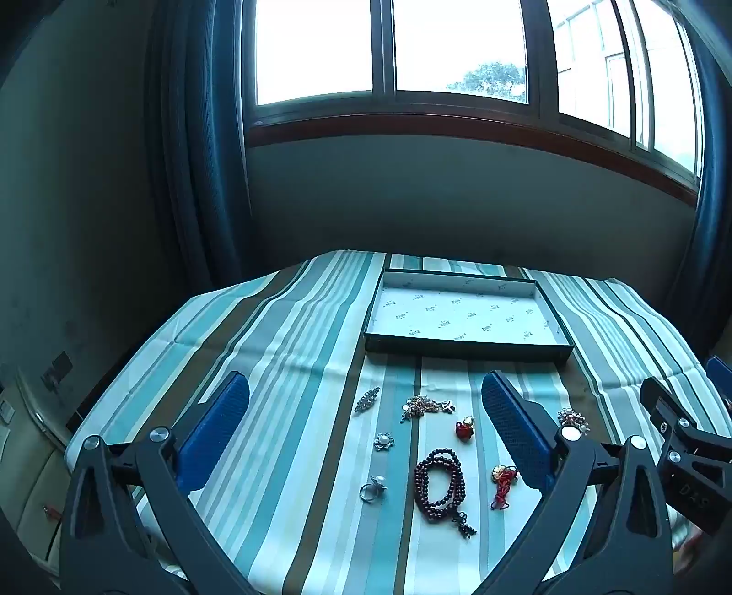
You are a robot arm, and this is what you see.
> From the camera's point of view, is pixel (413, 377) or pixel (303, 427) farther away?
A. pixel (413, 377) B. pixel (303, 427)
A
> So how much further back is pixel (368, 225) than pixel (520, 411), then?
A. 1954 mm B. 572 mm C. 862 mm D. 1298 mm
C
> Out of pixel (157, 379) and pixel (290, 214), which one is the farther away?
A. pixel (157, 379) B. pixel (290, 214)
B
